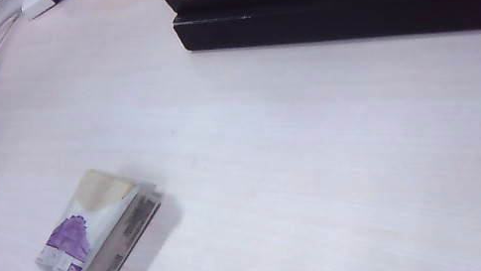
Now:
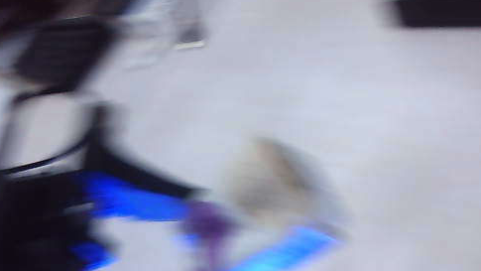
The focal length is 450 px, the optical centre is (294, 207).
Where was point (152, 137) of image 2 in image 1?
out of view
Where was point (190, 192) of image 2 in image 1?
moved
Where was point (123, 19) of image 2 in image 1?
out of view
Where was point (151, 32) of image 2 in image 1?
out of view
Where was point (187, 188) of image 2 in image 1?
moved
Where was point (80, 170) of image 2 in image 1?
out of view
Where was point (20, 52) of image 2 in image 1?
out of view
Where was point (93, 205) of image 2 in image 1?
out of view
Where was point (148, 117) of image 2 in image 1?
out of view
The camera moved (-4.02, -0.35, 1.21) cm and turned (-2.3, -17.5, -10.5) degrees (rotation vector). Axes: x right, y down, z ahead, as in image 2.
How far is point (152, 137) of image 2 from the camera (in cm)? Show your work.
Same point in image 1: out of view, so can't triangulate
Depth ≈ 52.8 cm
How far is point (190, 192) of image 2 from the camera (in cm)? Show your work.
Same point in image 1: it moved, so can't triangulate
Depth ≈ 22.5 cm
